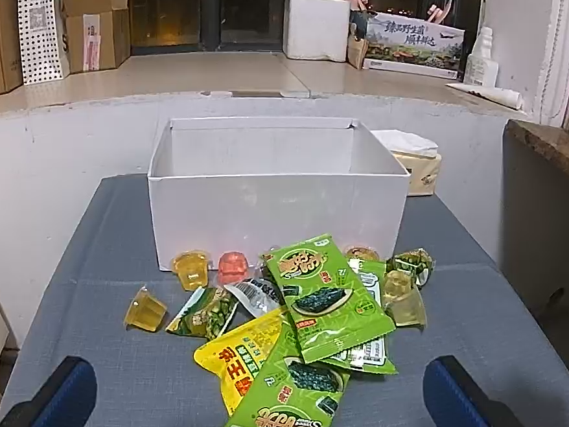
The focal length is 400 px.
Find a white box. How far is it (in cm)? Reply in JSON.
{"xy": [249, 185], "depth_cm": 40.4}
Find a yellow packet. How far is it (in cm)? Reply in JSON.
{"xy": [235, 355], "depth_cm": 33.4}
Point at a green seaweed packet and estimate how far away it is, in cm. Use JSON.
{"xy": [336, 314], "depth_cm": 32.5}
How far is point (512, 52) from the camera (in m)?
0.76
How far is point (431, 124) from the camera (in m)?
0.74
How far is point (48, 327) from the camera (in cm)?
37.2
